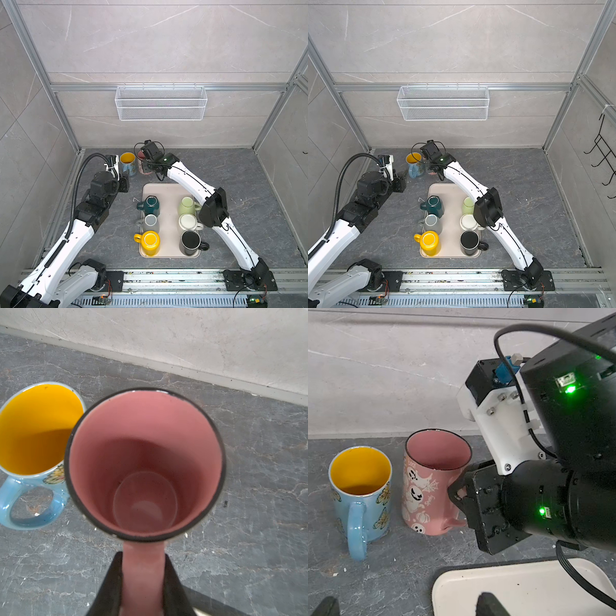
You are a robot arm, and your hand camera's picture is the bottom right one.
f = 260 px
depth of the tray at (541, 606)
roughly 15.6 inches
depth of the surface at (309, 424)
roughly 20.0 inches
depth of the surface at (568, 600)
roughly 16.3 inches
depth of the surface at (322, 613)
roughly 2.9 inches
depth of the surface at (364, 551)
roughly 12.5 inches
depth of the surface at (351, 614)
roughly 12.5 inches
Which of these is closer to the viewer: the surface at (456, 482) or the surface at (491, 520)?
the surface at (491, 520)
